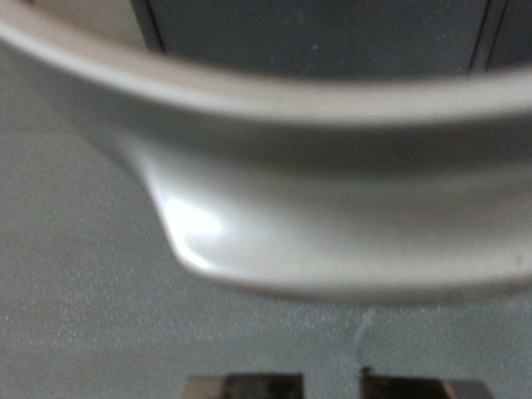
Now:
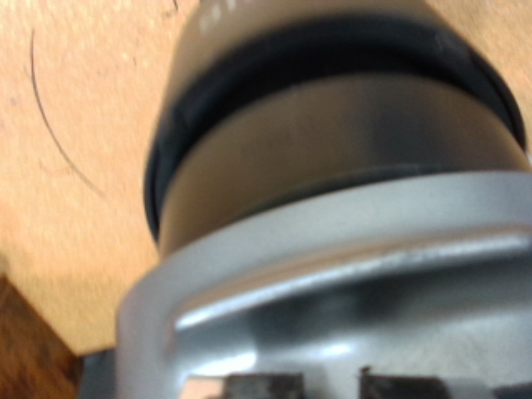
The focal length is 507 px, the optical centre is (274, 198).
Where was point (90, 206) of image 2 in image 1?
out of view
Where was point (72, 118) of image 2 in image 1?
out of view
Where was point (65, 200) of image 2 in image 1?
out of view
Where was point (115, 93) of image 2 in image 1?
out of view
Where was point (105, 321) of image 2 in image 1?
out of view
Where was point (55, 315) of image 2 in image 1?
out of view
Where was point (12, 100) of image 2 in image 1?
out of view
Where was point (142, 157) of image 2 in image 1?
out of view
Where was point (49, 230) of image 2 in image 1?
out of view
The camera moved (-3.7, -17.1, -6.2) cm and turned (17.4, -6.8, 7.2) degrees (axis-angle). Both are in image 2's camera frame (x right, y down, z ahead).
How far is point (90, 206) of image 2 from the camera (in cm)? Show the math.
In image 1: out of view, so can't triangulate
Depth by eye: about 49.1 cm
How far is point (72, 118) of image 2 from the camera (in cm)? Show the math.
In image 1: out of view, so can't triangulate
Depth by eye: about 43.7 cm
